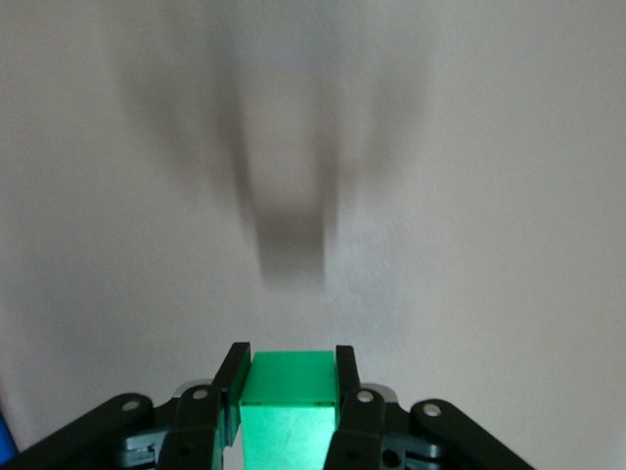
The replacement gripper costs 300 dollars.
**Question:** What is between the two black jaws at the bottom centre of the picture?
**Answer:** A green block

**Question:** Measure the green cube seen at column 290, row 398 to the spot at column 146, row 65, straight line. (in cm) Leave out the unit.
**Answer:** 15.1

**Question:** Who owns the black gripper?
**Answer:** The photo can't tell me who owns the gripper.

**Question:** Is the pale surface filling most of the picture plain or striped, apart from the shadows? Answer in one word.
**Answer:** Plain

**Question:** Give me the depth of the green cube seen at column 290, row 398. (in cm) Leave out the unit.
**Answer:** 12.1

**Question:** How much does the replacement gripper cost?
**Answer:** 300 dollars

